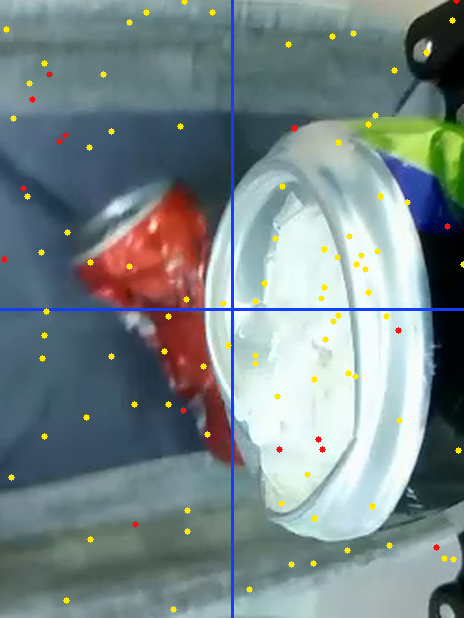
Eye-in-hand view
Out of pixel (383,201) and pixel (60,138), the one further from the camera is pixel (60,138).
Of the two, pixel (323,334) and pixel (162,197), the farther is pixel (162,197).
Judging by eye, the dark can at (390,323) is 10cm from the camera.
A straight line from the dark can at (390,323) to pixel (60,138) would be 21cm long.
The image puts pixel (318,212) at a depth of 11cm.
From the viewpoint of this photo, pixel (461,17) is 10cm away.
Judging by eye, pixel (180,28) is 23cm from the camera.
